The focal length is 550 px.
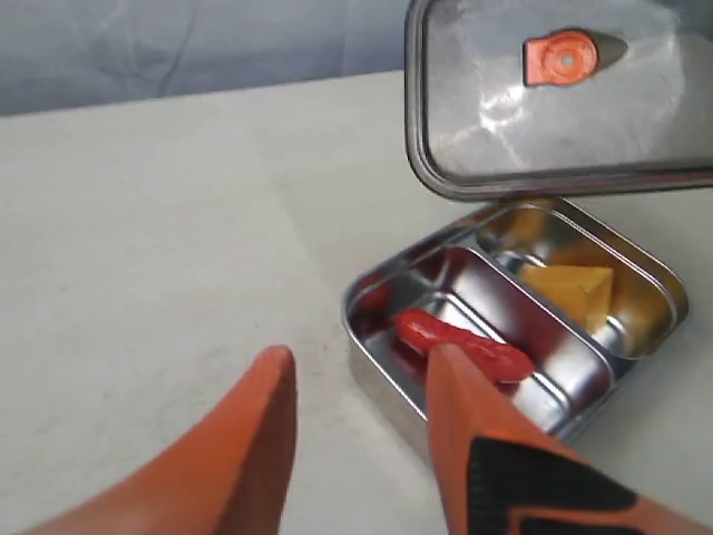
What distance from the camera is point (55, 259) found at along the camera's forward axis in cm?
41.1

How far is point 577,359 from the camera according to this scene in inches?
13.50

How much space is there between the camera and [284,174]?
1.686 feet

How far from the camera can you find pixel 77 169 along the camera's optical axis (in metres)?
0.490

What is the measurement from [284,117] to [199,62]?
0.115 m

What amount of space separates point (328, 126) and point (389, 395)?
343 mm

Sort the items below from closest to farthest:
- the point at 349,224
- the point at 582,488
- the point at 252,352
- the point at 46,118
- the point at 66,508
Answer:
the point at 582,488, the point at 66,508, the point at 252,352, the point at 349,224, the point at 46,118

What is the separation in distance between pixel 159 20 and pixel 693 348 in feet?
1.823

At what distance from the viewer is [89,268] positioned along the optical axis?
1.339 feet

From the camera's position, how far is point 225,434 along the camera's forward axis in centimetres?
8.1

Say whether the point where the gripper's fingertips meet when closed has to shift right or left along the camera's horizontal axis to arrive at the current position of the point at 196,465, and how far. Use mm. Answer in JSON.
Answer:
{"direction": "left", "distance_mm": 23}

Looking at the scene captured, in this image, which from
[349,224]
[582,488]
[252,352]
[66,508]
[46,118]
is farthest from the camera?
[46,118]

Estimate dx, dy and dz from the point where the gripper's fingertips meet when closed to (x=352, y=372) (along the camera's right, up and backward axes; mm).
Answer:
(-3, -51, -228)

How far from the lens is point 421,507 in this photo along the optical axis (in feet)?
1.016

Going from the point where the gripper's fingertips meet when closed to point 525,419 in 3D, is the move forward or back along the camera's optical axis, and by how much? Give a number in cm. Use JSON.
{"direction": "back", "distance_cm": 3.3}

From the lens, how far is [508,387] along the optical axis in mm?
367

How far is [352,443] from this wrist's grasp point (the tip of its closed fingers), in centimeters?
23.0

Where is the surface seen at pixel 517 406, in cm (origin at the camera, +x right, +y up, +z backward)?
(10.7, -10.8, -36.2)

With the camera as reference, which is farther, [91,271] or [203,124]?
[203,124]

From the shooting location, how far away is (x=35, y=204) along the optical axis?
0.452m

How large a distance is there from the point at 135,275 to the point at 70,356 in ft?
0.246

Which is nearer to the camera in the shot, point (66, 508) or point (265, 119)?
point (66, 508)

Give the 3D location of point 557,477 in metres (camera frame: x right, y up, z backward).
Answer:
(0.026, -0.030, -0.070)

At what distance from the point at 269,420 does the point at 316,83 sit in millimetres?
593

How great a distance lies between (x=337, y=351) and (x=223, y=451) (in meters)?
0.305

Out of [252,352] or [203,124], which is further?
[203,124]

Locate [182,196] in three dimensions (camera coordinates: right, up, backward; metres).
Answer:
(-0.150, 0.040, -0.477)
